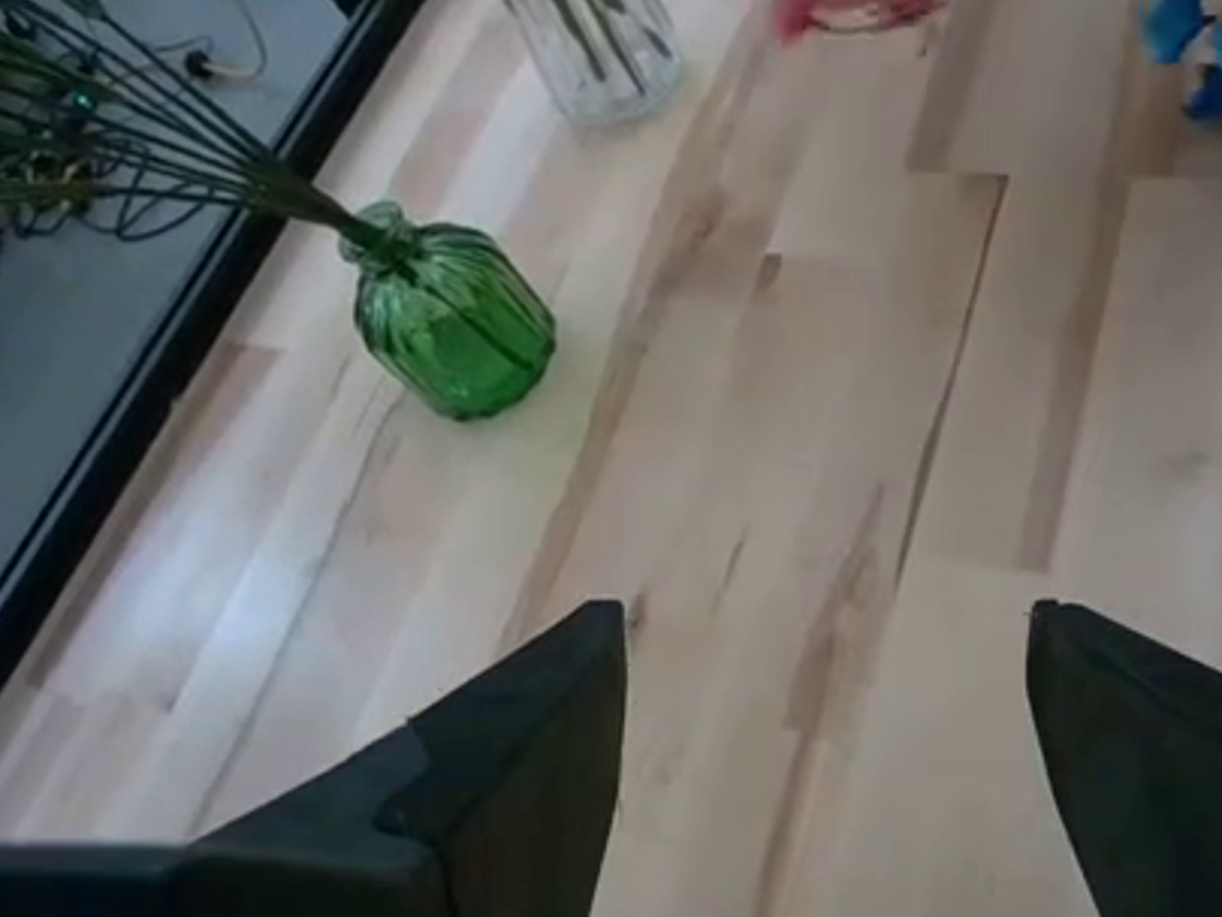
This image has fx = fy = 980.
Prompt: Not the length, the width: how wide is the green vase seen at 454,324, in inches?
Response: 3.2 inches

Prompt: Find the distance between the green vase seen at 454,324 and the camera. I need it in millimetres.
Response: 361 millimetres

